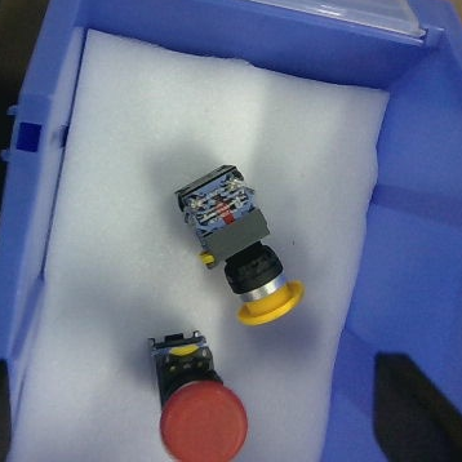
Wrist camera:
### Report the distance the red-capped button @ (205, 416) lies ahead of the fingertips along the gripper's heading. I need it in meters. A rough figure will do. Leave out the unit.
0.09

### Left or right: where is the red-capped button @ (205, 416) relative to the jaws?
right

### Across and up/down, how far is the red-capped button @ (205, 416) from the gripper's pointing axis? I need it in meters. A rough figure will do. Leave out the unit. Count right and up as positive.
(0.01, -0.07)

